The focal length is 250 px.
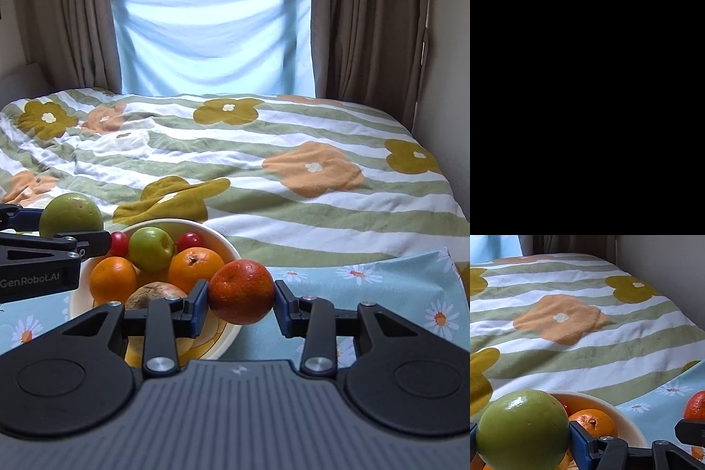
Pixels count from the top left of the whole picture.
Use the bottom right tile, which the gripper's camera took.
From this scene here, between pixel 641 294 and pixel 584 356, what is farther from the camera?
pixel 641 294

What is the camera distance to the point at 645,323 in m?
0.818

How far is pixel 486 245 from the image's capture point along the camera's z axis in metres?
1.300

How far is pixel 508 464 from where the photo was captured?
0.371 ft

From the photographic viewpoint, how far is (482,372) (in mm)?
560

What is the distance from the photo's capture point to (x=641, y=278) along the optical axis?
130.8 centimetres

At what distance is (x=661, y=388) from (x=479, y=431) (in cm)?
35.8

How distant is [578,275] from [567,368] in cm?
57.0

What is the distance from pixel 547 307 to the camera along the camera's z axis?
0.835 meters

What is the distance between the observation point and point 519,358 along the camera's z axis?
2.015ft

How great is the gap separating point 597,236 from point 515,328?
3.075ft

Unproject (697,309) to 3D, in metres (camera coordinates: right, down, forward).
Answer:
(0.489, -0.189, 1.030)

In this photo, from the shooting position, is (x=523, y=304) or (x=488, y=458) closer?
(x=488, y=458)

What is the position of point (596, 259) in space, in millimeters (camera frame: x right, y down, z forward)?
(64, -485, 1283)

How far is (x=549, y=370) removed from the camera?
0.630 m

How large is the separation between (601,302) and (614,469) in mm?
867

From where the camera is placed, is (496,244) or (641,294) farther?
(496,244)

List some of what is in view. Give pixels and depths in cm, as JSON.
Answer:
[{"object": "bowl", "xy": [631, 427], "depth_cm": 27.8}, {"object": "big green fruit", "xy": [523, 436], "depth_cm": 11.3}]
